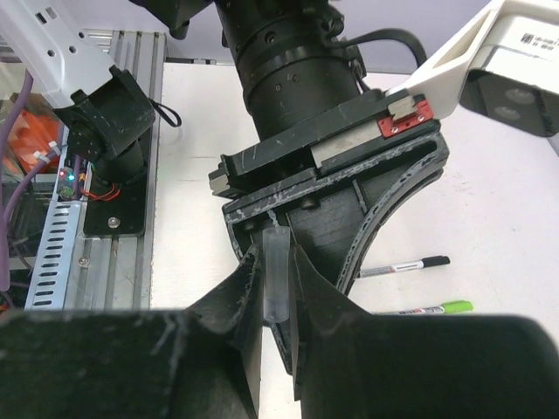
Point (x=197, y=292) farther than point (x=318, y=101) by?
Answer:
24.2cm
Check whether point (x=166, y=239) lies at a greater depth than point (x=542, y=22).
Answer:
yes
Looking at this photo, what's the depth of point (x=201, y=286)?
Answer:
39.9cm
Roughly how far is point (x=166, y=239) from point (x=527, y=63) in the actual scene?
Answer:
39.0cm
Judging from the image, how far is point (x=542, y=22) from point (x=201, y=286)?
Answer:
37.0cm
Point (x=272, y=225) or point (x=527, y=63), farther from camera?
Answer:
point (x=272, y=225)
